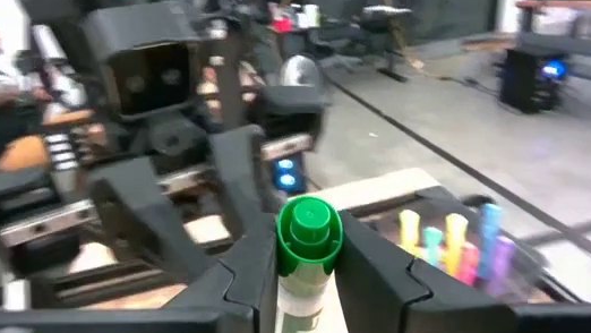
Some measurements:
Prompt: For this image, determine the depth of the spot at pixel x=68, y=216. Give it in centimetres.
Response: It's roughly 17.0 cm from the lens.

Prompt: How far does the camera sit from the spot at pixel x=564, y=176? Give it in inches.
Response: Its depth is about 90.7 in.

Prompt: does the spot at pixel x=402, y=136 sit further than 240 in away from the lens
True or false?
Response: False.

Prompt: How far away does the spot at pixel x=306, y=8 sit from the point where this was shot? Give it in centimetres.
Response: Looks like 387.3 cm.

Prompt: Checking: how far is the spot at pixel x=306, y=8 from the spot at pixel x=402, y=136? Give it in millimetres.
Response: Roughly 1767 mm in a straight line.

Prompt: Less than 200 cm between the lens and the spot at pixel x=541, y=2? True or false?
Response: False.

